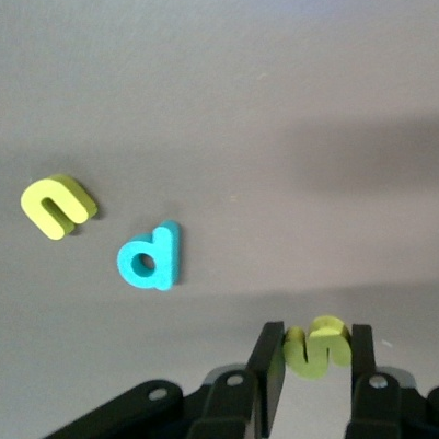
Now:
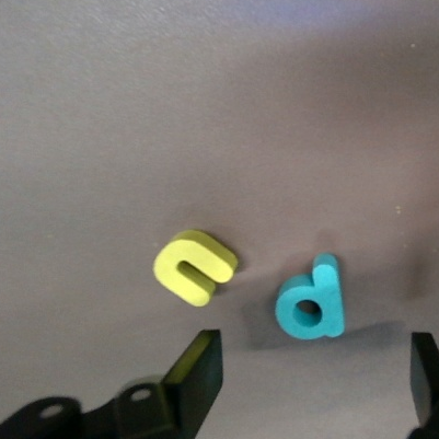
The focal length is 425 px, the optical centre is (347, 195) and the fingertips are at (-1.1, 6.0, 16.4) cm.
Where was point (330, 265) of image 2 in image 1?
[168, 229]
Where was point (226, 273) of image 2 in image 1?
[82, 216]
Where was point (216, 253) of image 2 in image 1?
[77, 198]
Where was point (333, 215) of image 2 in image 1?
[183, 190]
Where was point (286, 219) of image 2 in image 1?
[144, 185]
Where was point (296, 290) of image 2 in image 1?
[137, 244]
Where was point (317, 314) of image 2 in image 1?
[151, 267]
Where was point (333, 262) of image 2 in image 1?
[174, 228]
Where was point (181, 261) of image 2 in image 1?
[46, 197]
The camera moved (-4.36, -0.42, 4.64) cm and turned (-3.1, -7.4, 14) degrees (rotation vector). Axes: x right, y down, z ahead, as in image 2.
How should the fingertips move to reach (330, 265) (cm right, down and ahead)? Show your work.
In image 1: (168, 229)
Lens distortion: small
Without the rotation = (168, 229) rotated by (3.1, 7.4, -14) degrees = (240, 239)
Disparity in x = 240 - 330 = -90 px
Pixels from centre = 240 - 347 = -107 px
Depth = (focal length · move right - pixels from centre · move ahead) / disparity = (425 · (-4.36) - (-107) · 4.64) / (-90) = (-1853 - (-496.48)) / (-90) = -1356.52 / (-90) = 15.1 cm
Right of the camera = (x - centre x) · depth / focal length = (330 - 347) · 15.1 / 425 = -0.6 cm
Down from the camera = (y - centre y) · depth / focal length = (265 - 195) · 15.1 / 425 = 2.5 cm
From the fingertips = (right, down, depth) - fingertips = (-0.6, 2.5, 15.1) - (-1.1, 6.0, 16.4) = (0.5, -3.5, -1.3) cm
If I closed now, would that point be between the fingertips? no
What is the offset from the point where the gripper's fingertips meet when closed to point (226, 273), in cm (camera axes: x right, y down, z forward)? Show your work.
In image 1: (82, 216)
Lens distortion: small
Without the rotation = (82, 216) rotated by (3.1, 7.4, -14) degrees = (163, 245)
Disparity in x = 163 - 226 = -63 px
Pixels from centre = 163 - 347 = -184 px
Depth = (focal length · move right - pixels from centre · move ahead) / disparity = (425 · (-4.36) - (-184) · 4.64) / (-63) = (-1853 - (-853.76)) / (-63) = -999.24 / (-63) = 15.9 cm
Right of the camera = (x - centre x) · depth / focal length = (226 - 347) · 15.9 / 425 = -4.5 cm
Down from the camera = (y - centre y) · depth / focal length = (273 - 195) · 15.9 / 425 = 2.9 cm
From the fingertips = (right, down, depth) - fingertips = (-4.5, 2.9, 15.9) - (-1.1, 6.0, 16.4) = (-3.4, -3.1, -0.5) cm
If I closed now, would that point be between the fingertips? no
